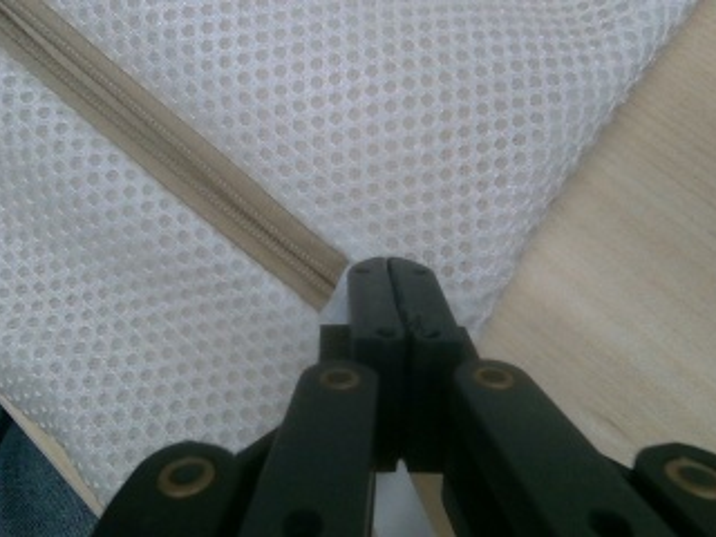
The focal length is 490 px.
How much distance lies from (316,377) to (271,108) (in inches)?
2.89

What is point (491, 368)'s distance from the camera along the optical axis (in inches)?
2.65

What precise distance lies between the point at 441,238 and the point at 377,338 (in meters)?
0.033

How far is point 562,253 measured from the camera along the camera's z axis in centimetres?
11.6

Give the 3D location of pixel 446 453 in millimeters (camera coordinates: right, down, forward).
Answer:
(13, 27, 71)

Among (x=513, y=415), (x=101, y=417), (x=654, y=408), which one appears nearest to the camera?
(x=513, y=415)

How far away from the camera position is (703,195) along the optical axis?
0.115 metres

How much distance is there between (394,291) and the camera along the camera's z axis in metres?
0.082

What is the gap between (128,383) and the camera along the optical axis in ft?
0.298

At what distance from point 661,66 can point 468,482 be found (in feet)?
0.369

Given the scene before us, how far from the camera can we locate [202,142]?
0.380 ft

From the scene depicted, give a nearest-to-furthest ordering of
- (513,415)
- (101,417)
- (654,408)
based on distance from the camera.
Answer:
(513,415), (101,417), (654,408)

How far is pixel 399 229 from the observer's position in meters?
0.097

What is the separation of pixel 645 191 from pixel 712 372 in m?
0.043

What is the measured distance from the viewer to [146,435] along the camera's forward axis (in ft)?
0.291

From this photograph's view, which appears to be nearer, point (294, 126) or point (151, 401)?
point (151, 401)

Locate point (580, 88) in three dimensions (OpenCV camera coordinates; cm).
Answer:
(5.0, -4.1, 11.1)

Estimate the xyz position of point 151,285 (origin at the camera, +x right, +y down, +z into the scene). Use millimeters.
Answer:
(-41, 3, 96)

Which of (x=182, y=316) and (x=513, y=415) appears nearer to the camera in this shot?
(x=513, y=415)

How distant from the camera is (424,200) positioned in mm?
97

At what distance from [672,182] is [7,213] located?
0.151m

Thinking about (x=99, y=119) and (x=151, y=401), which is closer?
(x=151, y=401)

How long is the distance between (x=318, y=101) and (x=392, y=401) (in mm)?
75
